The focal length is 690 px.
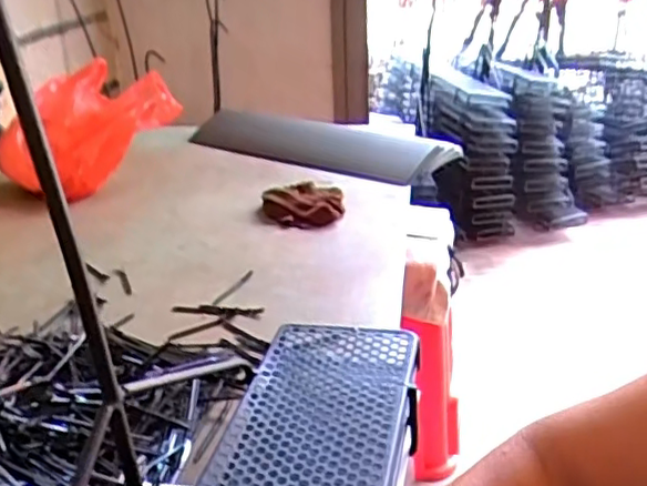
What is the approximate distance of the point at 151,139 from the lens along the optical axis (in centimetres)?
139.2

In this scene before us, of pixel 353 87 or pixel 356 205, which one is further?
pixel 353 87

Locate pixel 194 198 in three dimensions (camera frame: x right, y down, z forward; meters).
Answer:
(-0.229, -0.079, 1.213)

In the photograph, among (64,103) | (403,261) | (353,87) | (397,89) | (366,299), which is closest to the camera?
(366,299)

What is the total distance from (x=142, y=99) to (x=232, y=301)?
1.603 ft

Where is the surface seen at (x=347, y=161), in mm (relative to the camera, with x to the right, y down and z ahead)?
(51, -177, 1501)

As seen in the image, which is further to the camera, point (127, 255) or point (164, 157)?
point (164, 157)

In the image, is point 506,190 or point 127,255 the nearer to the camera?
point 127,255

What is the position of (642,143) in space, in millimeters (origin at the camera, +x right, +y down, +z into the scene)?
(1206, -376, 2661)

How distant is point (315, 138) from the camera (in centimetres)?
135.2

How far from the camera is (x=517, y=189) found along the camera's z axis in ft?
7.080

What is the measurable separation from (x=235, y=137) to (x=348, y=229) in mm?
360

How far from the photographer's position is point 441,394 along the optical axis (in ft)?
4.349

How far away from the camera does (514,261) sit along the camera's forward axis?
2135mm

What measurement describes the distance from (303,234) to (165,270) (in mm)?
216

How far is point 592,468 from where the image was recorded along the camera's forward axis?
0.310 meters

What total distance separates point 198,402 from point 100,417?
0.322 m

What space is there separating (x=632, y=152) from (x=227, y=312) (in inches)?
86.09

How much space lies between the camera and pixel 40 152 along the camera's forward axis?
13.47 inches

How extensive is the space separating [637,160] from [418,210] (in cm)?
169.4

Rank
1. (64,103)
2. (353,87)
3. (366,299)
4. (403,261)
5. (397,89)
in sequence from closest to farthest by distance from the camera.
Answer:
(366,299) → (403,261) → (64,103) → (353,87) → (397,89)

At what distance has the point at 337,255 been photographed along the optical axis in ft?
3.315

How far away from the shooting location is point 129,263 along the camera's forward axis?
100.8 centimetres
